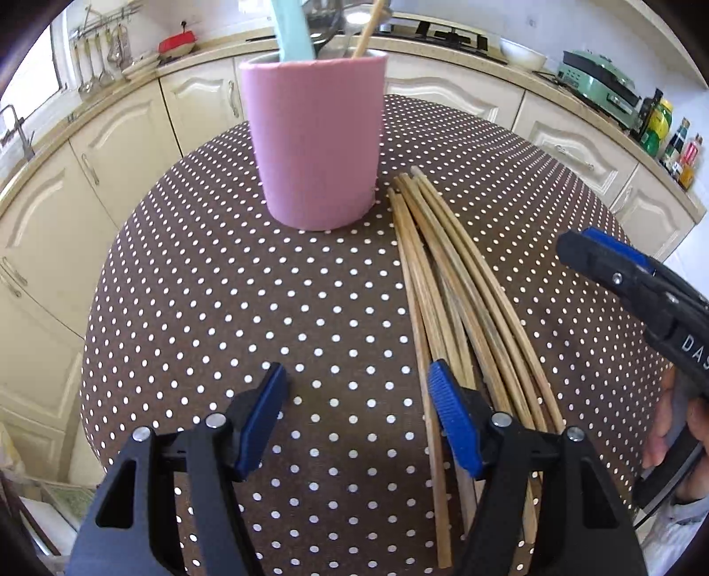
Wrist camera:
Where along the depth axis is the pink cylindrical holder at <317, 142>, counting from the camera?
11.9 centimetres.
Checking: how far is the spot at <581, 343> from my camera right now?
13.1 centimetres.
Looking at this photo, what's the depth of the spot at <529, 138>?
50.6 centimetres.
does the spot at <135, 201> sit closer to the lens than the spot at <465, 481> does
No.
The spot at <348, 209> vs the spot at <372, 493>, which is nearer the lens?
The spot at <372, 493>.
